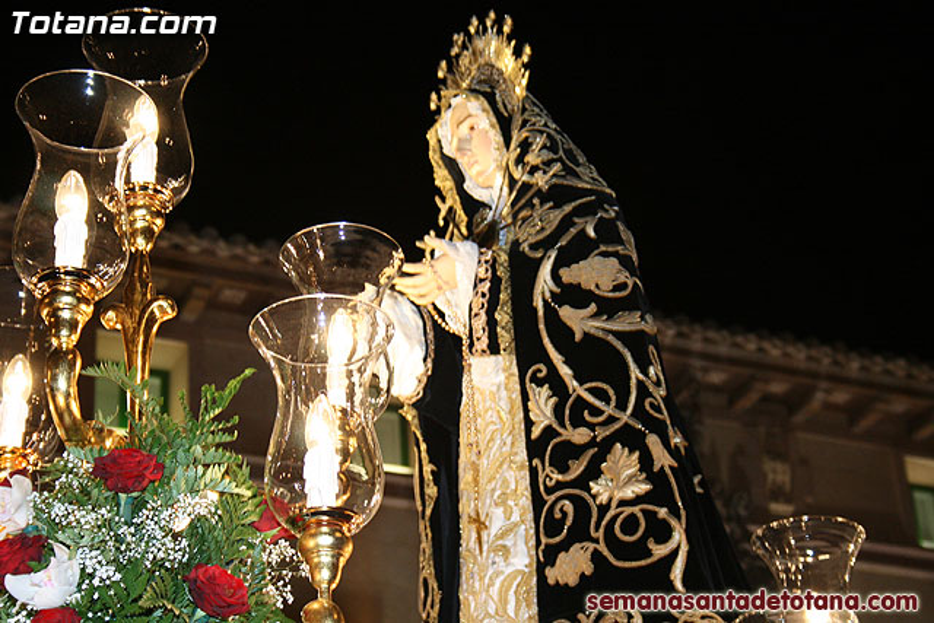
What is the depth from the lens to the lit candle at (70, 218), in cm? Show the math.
Edges: (70, 170), (70, 268)
True span across the view ≈ 16.3 cm
Span in pixels = 268 − 170 = 98 px
Focal length ≈ 1370 px
Distance from the camera = focal length × true span / span in pixels = 1370 × 16.3 / 98 = 227.9 cm
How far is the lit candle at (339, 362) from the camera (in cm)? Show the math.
Edges: (344, 308), (336, 406)
True span across the view ≈ 15.6 cm
Span in pixels = √((344 − 336)² + (406 − 308)²) = 98 px
Distance from the camera = focal length × true span / span in pixels = 1370 × 15.6 / 98 = 218.1 cm
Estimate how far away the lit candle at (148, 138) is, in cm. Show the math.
Edges: (144, 93), (143, 184)
True span across the view ≈ 17.1 cm
Span in pixels = √((144 − 143)² + (184 − 93)²) = 91 px
Distance from the camera = focal length × true span / span in pixels = 1370 × 17.1 / 91 = 257.4 cm
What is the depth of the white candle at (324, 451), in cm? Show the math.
Edges: (323, 394), (320, 508)
True span across the view ≈ 17.1 cm
Span in pixels = √((323 − 320)² + (508 − 394)²) = 114 px
Distance from the camera = focal length × true span / span in pixels = 1370 × 17.1 / 114 = 205.5 cm
